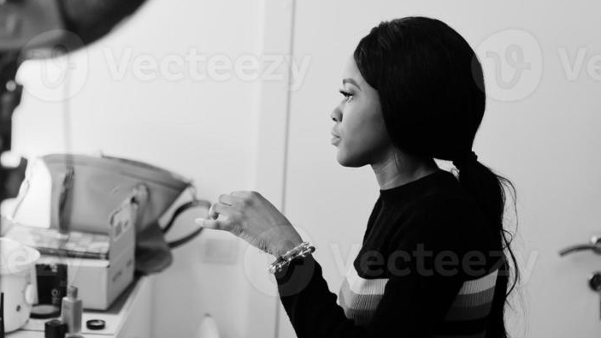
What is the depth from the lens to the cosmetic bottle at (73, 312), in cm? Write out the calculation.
Edge pixels: (72, 285), (70, 334)
Actual size across the line of sight: about 9.9 cm
Size in the image = sqrt((72 - 70)^2 + (334 - 285)^2) = 49 px
Focal length: about 950 px
Depth = focal length * actual size / size in the image = 950 * 9.9 / 49 = 191.9 cm
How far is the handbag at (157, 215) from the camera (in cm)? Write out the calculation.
Edge pixels: (43, 156), (200, 235)
Actual size across the line of sight: about 42.1 cm
Size in the image = sqrt((200 - 43)^2 + (235 - 156)^2) = 176 px
Depth = focal length * actual size / size in the image = 950 * 42.1 / 176 = 227.2 cm
